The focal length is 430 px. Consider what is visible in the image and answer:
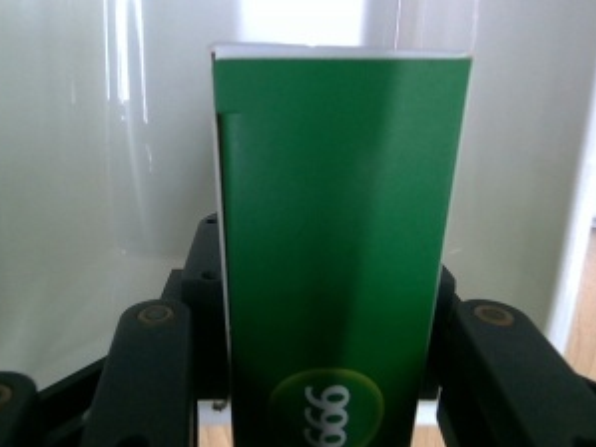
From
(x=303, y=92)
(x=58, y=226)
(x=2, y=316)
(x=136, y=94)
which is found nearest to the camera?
(x=303, y=92)

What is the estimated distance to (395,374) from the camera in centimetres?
7.4

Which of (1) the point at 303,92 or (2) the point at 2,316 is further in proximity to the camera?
(2) the point at 2,316

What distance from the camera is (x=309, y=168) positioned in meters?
0.062

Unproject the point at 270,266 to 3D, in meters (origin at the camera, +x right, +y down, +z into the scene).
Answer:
(-0.004, 0.007, 0.066)

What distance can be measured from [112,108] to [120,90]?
10mm

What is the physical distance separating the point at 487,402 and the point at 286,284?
3.2 centimetres

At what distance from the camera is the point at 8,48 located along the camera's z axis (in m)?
0.141

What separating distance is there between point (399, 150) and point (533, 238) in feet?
0.327

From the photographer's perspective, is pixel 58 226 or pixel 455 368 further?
pixel 58 226

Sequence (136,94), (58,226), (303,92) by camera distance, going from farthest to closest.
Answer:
1. (136,94)
2. (58,226)
3. (303,92)

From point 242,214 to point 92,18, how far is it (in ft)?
0.632

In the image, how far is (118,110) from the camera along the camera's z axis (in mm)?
215

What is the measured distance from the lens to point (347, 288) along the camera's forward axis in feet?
0.223

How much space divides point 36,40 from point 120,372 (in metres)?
0.164

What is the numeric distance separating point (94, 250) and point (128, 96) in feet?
0.278

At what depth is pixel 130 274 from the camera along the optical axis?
0.776ft

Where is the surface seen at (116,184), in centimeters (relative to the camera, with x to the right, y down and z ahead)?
(-9.7, -2.1, 22.4)

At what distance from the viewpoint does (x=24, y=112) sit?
154 millimetres

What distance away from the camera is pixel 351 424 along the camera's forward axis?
2.98 inches

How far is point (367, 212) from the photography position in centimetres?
6.5

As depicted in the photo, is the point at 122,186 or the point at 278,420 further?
the point at 122,186

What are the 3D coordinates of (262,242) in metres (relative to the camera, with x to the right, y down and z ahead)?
(-0.005, 0.003, 0.065)
